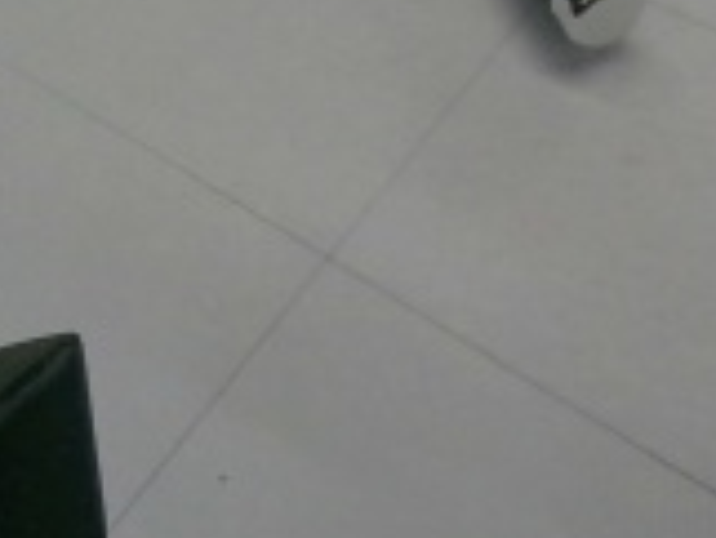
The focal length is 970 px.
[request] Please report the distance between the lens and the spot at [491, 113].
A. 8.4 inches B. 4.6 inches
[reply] A
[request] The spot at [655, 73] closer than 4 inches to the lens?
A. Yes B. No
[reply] B
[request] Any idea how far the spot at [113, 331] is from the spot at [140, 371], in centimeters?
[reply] 1.1 centimeters
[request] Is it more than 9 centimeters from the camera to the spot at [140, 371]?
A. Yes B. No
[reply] A
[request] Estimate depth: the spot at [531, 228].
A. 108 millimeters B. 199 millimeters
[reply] B
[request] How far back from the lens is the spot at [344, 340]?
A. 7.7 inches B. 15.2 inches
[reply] A
